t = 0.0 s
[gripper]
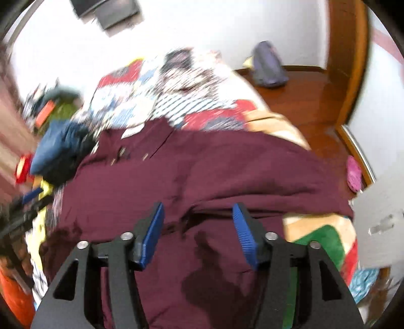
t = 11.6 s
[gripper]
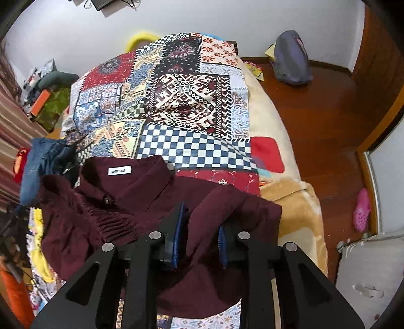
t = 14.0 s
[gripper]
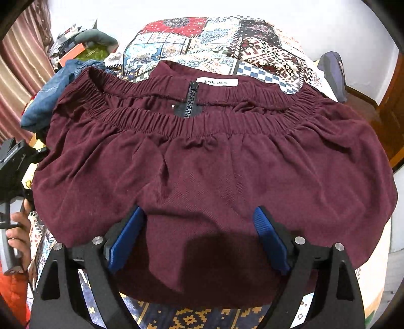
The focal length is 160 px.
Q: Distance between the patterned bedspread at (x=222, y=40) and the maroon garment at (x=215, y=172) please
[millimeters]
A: 444
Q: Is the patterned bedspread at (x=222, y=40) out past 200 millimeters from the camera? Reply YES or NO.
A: YES.
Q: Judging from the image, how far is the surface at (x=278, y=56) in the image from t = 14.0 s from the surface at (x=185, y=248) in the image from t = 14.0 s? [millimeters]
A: 471
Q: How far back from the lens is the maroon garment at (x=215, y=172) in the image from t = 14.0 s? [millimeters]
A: 125
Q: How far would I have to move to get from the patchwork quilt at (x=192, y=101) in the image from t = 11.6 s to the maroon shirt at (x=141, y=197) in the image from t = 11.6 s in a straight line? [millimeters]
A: 265
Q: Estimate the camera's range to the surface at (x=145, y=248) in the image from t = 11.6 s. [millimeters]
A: 63
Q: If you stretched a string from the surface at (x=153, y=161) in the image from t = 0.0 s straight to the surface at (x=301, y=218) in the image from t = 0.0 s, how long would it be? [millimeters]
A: 302
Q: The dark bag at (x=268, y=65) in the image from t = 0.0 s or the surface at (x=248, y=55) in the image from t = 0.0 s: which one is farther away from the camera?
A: surface at (x=248, y=55) in the image from t = 0.0 s
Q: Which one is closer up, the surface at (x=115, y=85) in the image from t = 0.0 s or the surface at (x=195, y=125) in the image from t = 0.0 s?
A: surface at (x=195, y=125) in the image from t = 0.0 s
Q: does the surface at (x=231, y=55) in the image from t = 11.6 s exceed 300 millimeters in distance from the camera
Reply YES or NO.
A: YES.
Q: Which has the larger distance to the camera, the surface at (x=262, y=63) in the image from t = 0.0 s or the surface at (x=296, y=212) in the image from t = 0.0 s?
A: surface at (x=262, y=63) in the image from t = 0.0 s
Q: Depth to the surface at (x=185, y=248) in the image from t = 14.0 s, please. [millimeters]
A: 94
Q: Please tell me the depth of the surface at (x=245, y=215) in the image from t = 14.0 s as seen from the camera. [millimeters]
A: 109
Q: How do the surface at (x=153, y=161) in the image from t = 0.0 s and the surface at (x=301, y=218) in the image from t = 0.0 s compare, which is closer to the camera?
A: surface at (x=301, y=218) in the image from t = 0.0 s
